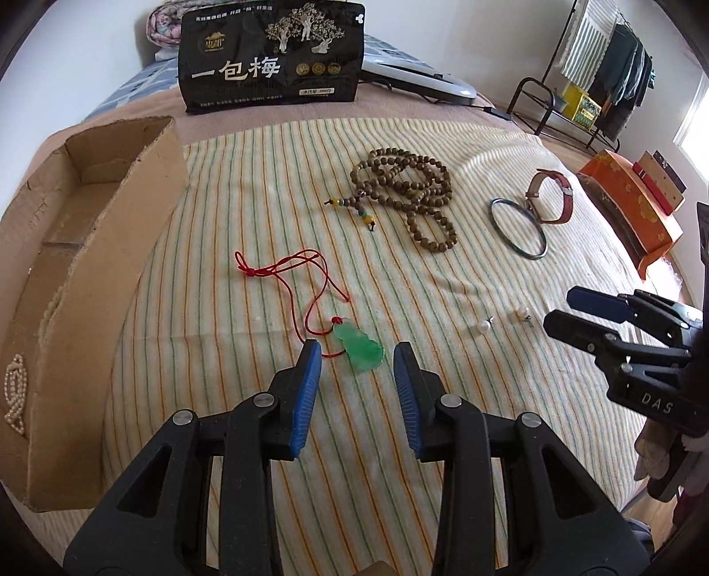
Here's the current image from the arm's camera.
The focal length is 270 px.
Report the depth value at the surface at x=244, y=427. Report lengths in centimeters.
6 cm
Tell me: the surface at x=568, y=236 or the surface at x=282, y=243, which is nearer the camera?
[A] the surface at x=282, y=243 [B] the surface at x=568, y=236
[A]
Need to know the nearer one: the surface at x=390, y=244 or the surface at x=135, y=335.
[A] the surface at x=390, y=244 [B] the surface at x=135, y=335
[B]
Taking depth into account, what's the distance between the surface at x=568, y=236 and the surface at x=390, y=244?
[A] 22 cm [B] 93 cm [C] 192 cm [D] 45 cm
[A]
